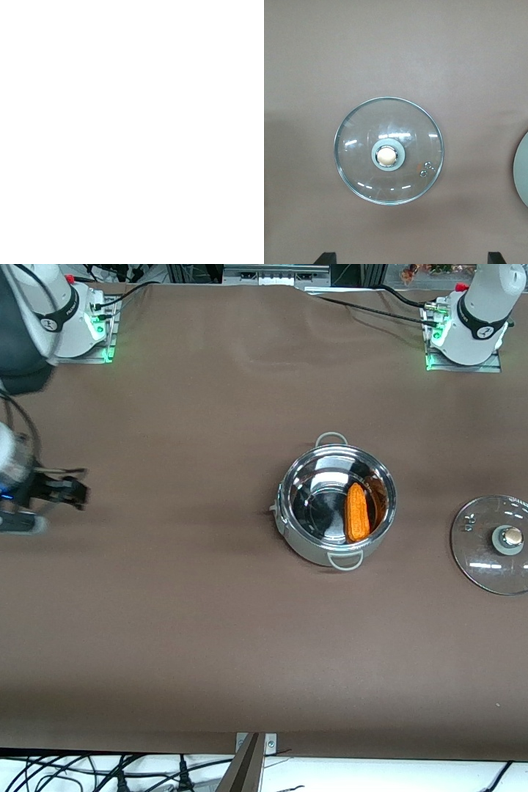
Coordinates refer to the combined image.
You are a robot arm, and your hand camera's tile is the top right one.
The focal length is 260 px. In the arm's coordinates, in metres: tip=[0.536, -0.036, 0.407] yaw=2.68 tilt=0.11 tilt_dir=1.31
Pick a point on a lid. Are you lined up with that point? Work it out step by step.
Lid: at (388, 150)
Going straight down, the gripper lands at: (420, 153)
Offset right in the picture ≈ -0.061 m
Offset up in the picture ≈ 0.015 m
Picture right, in the arm's axes = (cos(yaw), sin(yaw)) = (cos(2.68), sin(2.68)) = (-0.895, 0.445)
Picture up, in the arm's axes = (-sin(yaw), cos(yaw)) = (-0.445, -0.895)
Move = offset right * picture right + offset up * picture up = -0.061 * (-0.895, 0.445) + 0.015 * (-0.445, -0.895) = (0.048, -0.041) m
New position = tip + move = (0.536, -0.036) + (0.048, -0.041) = (0.584, -0.077) m
Distance to move = sqrt(0.048^2 + (-0.041)^2) = 0.063 m
Lined up (within 0.02 m)? 0.063 >= 0.02, so no
